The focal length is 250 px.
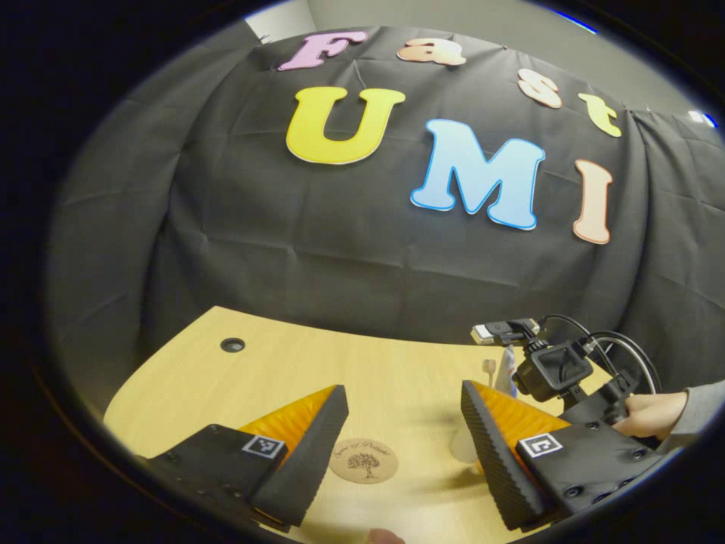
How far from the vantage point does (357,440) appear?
284 millimetres

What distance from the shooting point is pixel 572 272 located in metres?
0.66

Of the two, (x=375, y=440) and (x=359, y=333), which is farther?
(x=359, y=333)

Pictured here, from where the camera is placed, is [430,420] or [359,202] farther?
[359,202]

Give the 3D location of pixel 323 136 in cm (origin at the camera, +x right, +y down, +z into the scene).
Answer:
(-14.8, -49.8, 67.1)

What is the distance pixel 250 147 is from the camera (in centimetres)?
68.3

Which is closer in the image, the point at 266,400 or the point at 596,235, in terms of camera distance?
the point at 266,400

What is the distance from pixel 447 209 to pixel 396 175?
0.645 feet

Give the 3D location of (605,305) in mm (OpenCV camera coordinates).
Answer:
(1093, 170, 672)

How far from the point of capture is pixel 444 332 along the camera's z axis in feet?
2.48

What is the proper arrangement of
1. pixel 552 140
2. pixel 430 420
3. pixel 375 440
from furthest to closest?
pixel 552 140 → pixel 430 420 → pixel 375 440

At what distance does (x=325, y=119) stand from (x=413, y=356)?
86.6 cm

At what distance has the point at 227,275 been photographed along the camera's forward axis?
0.78 meters

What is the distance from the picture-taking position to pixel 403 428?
0.32m

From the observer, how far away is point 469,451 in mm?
221

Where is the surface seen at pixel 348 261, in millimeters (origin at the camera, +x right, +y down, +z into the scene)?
(-43, -38, 736)

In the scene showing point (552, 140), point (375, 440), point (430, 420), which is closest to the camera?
point (375, 440)

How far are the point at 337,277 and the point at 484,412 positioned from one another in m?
0.67

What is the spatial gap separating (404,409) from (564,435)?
0.38 m

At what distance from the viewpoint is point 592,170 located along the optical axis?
1.782ft

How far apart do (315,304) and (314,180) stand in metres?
0.44

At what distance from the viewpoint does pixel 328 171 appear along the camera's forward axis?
0.69m

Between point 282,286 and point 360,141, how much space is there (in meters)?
0.58
